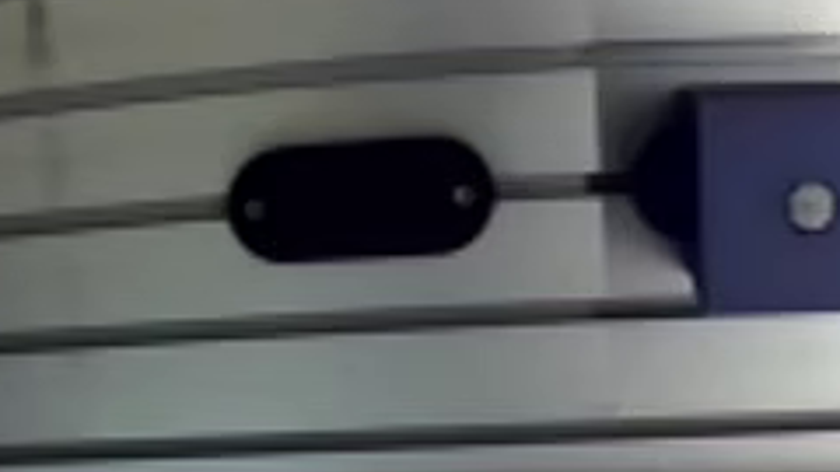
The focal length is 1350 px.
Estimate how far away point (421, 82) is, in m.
0.501
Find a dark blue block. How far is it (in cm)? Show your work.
Pixel: (789, 176)
Opposite edges: (784, 85), (784, 309)
Span in pixels = 309 − 85 = 224 px
True span ≈ 7.6 cm
Depth = focal length × true span ÷ span in pixels = 1350 × 7.6 ÷ 224 = 45.8 cm
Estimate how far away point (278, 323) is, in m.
0.535
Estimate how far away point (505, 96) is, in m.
0.503
